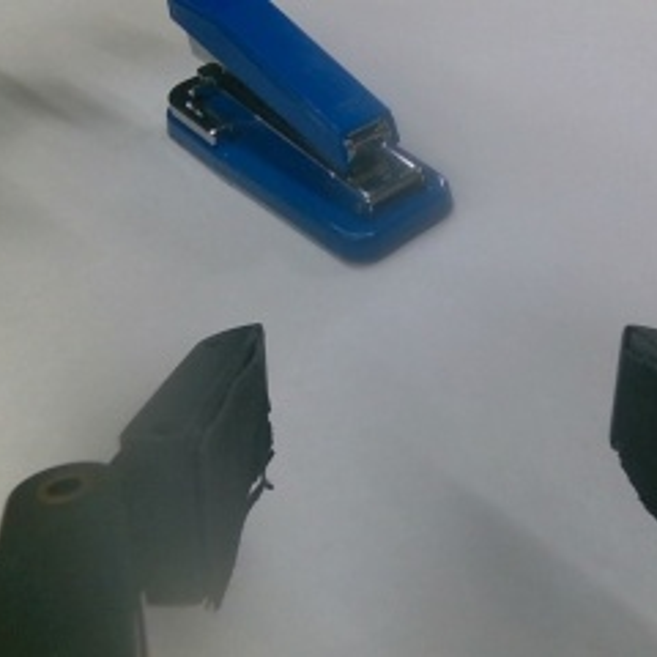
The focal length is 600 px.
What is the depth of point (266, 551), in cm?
14.0
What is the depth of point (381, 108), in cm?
19.6
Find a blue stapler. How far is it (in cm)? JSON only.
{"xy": [275, 116], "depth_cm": 21.9}
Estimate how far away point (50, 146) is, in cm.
25.7
